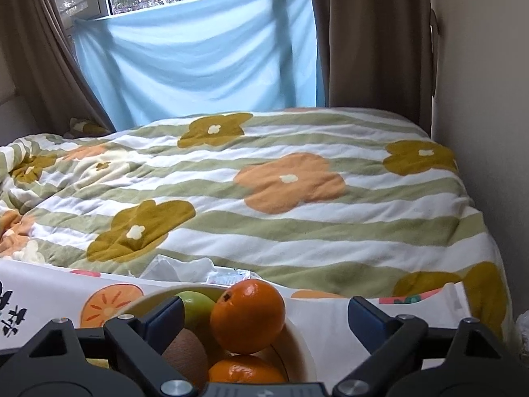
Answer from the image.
How far off is the flowered quilt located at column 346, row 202 from whoever took this picture? Answer in a sentence.
Answer: I'd say 69.0 cm.
Could you tell me whether the orange located at column 247, row 317 would fit into a gap 10 cm wide? (yes/no)
Answer: yes
I'm wondering how far the bowl located at column 287, row 353 is from the flowered quilt located at column 346, row 202. Tell me briefly.
Answer: About 53.2 cm.
What's the distance from my viewpoint to the orange located at column 247, row 317? Answer in a sentence.
Answer: That's 19.8 cm.
